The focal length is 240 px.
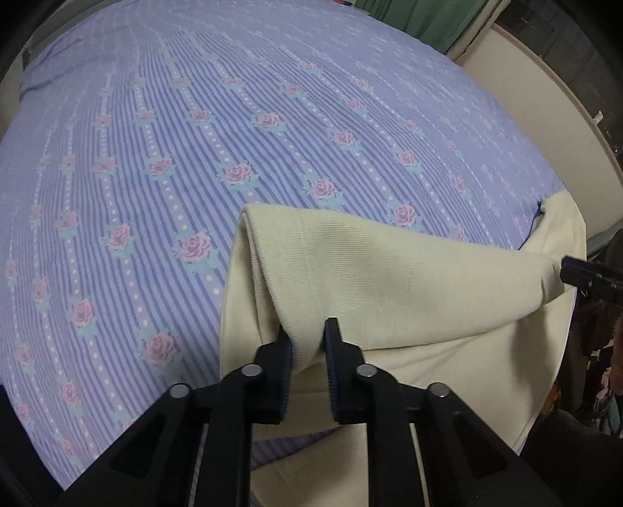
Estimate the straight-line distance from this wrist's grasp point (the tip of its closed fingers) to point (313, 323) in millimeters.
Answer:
15

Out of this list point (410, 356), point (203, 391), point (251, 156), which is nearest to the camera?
point (203, 391)

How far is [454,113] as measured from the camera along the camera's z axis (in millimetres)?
292

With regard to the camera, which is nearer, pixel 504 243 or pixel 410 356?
pixel 410 356

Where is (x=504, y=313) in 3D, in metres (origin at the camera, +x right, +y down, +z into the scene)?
(0.179, 0.044, 0.163)

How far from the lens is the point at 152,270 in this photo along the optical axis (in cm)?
13.6

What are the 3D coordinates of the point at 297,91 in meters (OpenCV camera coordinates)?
(-0.013, -0.193, 0.215)

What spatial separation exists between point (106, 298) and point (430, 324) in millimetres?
231

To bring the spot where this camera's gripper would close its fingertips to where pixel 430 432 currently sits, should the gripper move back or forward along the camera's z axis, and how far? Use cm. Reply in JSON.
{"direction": "back", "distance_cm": 7.6}

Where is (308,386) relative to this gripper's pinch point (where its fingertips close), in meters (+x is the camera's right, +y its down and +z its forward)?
(0.000, 0.038, 0.002)

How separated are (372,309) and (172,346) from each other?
0.417 feet

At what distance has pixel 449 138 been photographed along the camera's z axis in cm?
25.2

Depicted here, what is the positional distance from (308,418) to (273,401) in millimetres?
83

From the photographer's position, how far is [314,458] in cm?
12.1

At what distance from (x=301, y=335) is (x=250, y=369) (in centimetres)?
3.7

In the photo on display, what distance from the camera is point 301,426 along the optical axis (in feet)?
0.42

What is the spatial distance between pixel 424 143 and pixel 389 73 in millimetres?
186

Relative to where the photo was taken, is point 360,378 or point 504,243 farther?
point 504,243

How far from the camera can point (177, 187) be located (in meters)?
0.16

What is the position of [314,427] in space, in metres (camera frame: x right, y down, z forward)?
(0.003, 0.105, 0.130)

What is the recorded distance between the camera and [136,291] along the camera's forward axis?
129mm

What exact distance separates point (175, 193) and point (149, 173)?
37 mm

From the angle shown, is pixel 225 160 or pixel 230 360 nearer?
pixel 230 360

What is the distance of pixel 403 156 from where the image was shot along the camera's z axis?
21.3cm

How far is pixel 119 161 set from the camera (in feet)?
0.50

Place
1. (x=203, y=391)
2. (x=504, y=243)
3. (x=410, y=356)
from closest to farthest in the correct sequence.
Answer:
(x=203, y=391), (x=410, y=356), (x=504, y=243)

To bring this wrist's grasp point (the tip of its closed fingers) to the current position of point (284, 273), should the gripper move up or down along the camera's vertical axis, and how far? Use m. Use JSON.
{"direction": "up", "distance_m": 0.031}
